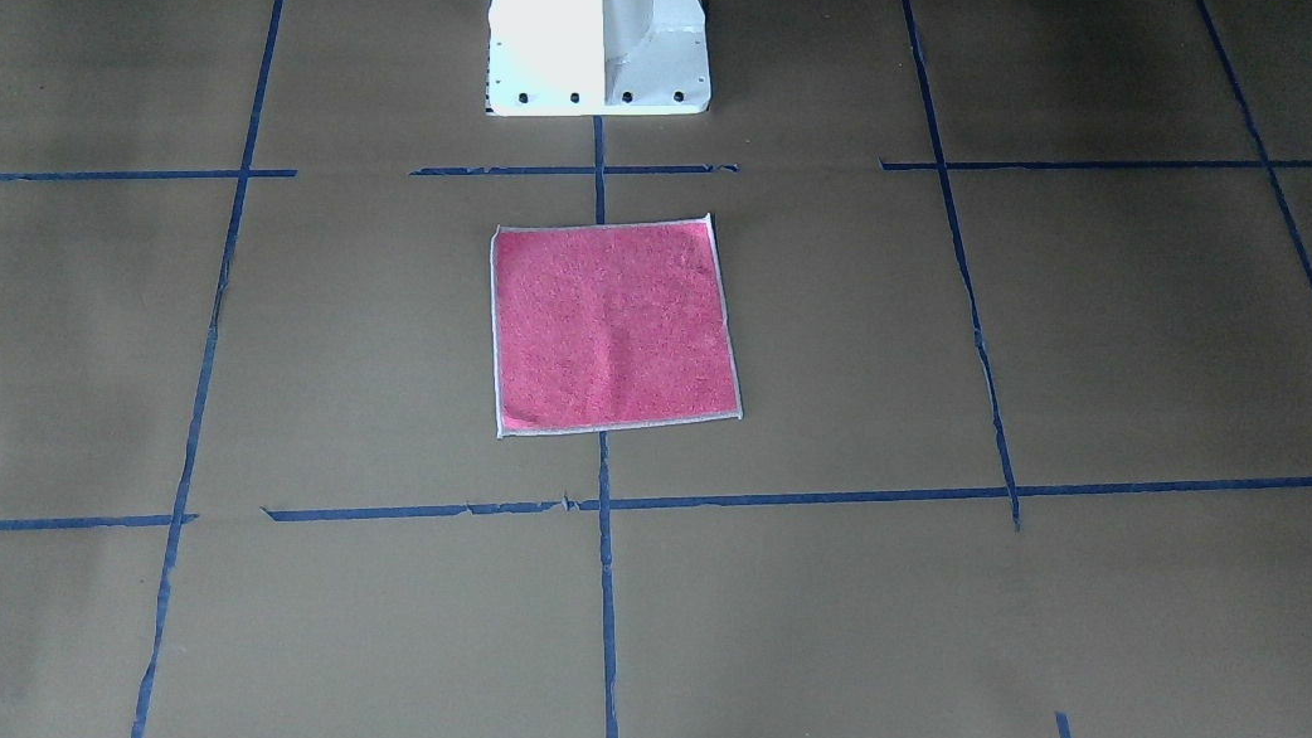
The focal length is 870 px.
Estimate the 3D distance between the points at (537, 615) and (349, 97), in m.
0.648
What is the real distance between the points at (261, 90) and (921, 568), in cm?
90.8
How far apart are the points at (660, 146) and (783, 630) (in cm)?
56.2
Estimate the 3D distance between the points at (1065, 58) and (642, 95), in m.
0.543
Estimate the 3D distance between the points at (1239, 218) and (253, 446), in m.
1.110
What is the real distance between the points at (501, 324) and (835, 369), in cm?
35.0
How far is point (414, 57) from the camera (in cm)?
105.5
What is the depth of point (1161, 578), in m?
0.825
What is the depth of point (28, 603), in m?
0.776
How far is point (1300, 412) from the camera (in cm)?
90.8
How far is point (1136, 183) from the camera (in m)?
1.018
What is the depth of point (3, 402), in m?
0.847
